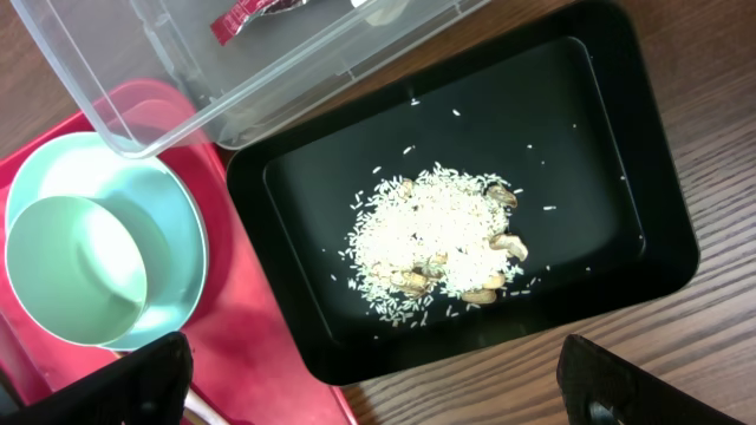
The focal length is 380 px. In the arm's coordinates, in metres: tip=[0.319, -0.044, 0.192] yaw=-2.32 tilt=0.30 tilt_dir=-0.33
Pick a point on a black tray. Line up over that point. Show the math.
Black tray: pixel (547, 89)
Spot straight below the gripper: (408, 218)
Offset right in the image ≈ 0.093 m
Offset up in the image ≈ 0.092 m
Image right, in the arm's axes = (cos(yaw), sin(yaw)) = (cos(-2.32), sin(-2.32)) = (-0.681, -0.732)
Image up, in the arm's axes = (-sin(yaw), cos(yaw)) = (0.732, -0.681)
Move = offset right × image right + offset up × image up = 0.093 × (-0.681, -0.732) + 0.092 × (0.732, -0.681) = (0.004, -0.131) m
New position = tip + move = (0.319, -0.044) + (0.004, -0.131) = (0.323, -0.175) m
Length of the move = √(0.004² + (-0.131)²) = 0.131 m
Lined up already (within 0.02 m)? 0.131 ≥ 0.02, so no
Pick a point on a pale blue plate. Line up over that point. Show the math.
Pale blue plate: pixel (75, 167)
Spot straight below the gripper: (408, 218)
Offset right in the image ≈ -0.276 m
Offset up in the image ≈ 0.035 m
Image right, in the arm's axes = (cos(yaw), sin(yaw)) = (cos(-2.32), sin(-2.32)) = (-0.681, -0.732)
Image up, in the arm's axes = (-sin(yaw), cos(yaw)) = (0.732, -0.681)
Move = offset right × image right + offset up × image up = -0.276 × (-0.681, -0.732) + 0.035 × (0.732, -0.681) = (0.214, 0.178) m
New position = tip + move = (0.319, -0.044) + (0.214, 0.178) = (0.533, 0.134) m
Length of the move = √(0.214² + 0.178²) = 0.278 m
Lined up already (within 0.02 m)? 0.278 ≥ 0.02, so no
